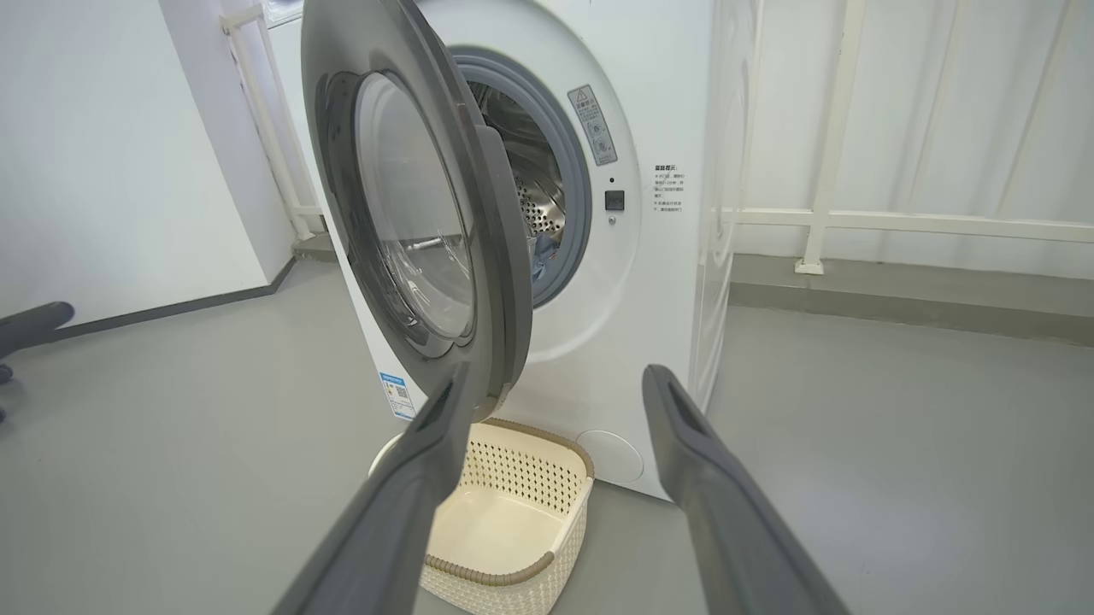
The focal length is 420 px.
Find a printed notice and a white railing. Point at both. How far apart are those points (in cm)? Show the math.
Printed notice: pixel (670, 178), depth ≈ 40.8 cm
White railing: pixel (822, 219), depth ≈ 103.1 cm
Gap in the image plane ≈ 57.4 cm
Depth gap = 103.1 − 40.8 = 62.3 cm
Straight-line distance = √(gap in the image plane² + depth gap²) = √(57.4² + 62.3²) = 84.7 cm
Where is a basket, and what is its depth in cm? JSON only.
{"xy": [507, 536], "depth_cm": 60.4}
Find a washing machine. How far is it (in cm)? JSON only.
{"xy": [518, 126], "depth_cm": 49.6}
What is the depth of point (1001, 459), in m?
0.630
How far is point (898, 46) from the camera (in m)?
0.896
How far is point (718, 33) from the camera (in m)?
0.357
